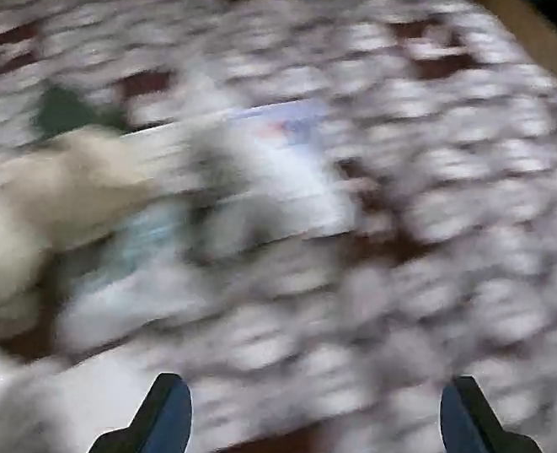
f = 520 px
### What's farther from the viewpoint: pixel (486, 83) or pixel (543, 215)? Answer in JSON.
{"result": "pixel (486, 83)"}

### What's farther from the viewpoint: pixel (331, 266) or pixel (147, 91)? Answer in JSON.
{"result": "pixel (147, 91)"}

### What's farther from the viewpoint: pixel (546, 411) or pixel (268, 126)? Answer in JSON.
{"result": "pixel (268, 126)"}

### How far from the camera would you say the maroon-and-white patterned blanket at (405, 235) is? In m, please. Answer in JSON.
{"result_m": 0.223}

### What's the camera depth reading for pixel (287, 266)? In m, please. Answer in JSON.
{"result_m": 0.223}

